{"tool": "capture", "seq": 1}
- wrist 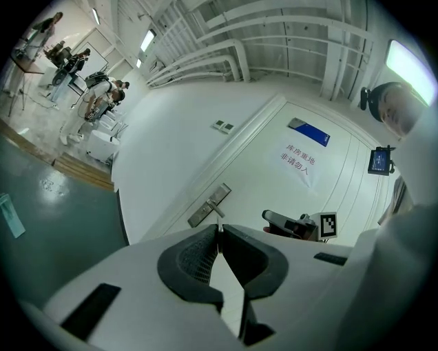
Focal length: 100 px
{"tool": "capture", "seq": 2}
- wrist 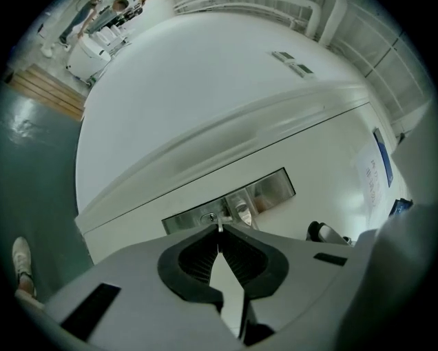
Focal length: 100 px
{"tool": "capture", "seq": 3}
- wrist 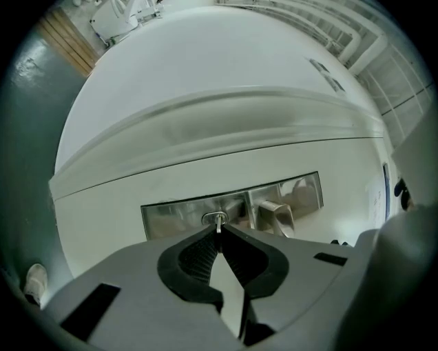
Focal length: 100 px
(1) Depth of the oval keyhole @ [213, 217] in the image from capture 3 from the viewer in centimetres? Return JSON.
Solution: {"estimate_cm": 14.4}
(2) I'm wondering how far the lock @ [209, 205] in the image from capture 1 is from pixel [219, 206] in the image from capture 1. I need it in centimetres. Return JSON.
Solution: {"estimate_cm": 6.1}
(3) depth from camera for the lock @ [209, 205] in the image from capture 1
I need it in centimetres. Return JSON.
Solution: {"estimate_cm": 61.2}
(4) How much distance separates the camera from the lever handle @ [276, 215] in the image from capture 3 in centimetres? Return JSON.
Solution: {"estimate_cm": 9.0}
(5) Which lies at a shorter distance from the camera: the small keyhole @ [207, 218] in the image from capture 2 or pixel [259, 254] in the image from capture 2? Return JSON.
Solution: {"estimate": "pixel [259, 254] in the image from capture 2"}
